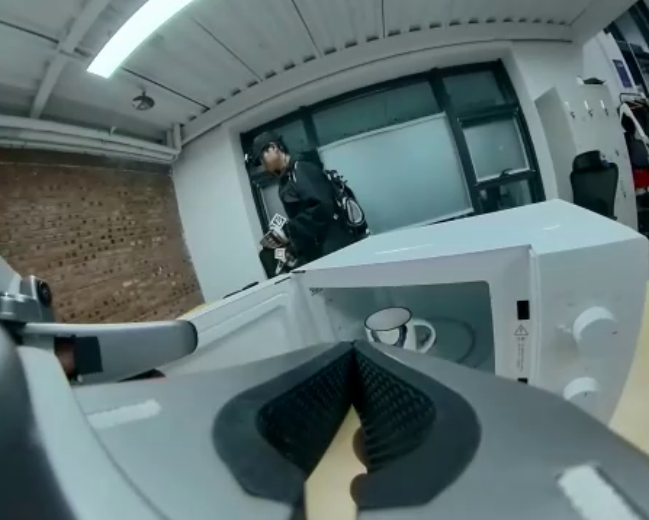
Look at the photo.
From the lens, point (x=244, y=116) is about 234.5 centimetres away.
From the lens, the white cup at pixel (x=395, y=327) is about 31.0 centimetres away.
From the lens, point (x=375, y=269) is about 27.1 centimetres away.
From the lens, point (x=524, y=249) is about 14.7 centimetres away.
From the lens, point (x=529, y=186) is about 183.5 centimetres away.
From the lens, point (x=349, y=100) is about 227.7 centimetres away.
